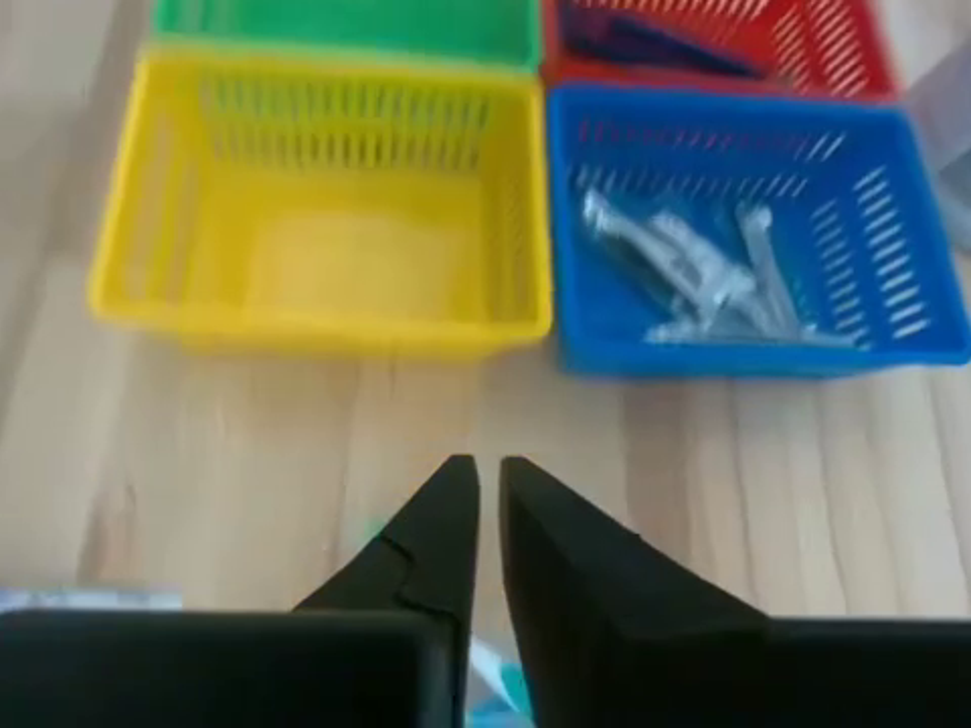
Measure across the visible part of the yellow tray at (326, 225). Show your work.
Real span ≈ 15.2 cm
Edge pixels: (114, 190), (546, 220)
Span in pixels = √((546 - 114)² + (220 - 190)²) = 433 px
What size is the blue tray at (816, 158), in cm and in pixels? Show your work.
Real span ≈ 15.0 cm
Edge pixels: (556, 229), (944, 233)
Span in pixels = √((944 - 556)² + (233 - 229)²) = 388 px
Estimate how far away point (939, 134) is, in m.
0.295
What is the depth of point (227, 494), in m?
0.251
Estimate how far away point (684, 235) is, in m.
0.285
